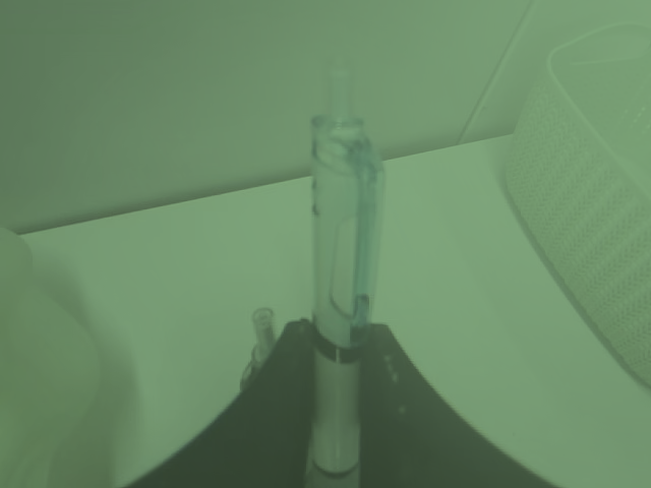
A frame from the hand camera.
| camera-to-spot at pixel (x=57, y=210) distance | 26 cm. |
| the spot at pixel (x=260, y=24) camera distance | 22 cm. |
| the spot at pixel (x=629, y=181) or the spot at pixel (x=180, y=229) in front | The spot at pixel (x=629, y=181). |
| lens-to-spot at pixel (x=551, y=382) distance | 27 cm. |
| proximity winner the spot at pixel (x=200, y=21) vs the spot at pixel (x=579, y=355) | The spot at pixel (x=200, y=21). |
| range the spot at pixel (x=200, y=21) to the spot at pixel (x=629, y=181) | 21 cm. |
